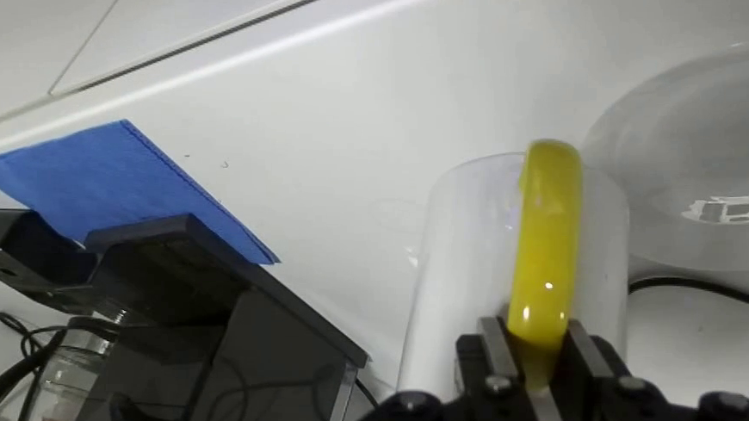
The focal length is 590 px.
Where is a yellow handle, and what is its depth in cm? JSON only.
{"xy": [550, 181], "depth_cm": 16.2}
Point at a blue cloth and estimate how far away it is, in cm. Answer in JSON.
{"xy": [95, 178], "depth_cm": 53.0}
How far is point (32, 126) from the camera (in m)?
0.50
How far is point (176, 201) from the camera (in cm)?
53.5
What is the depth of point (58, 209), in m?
0.60
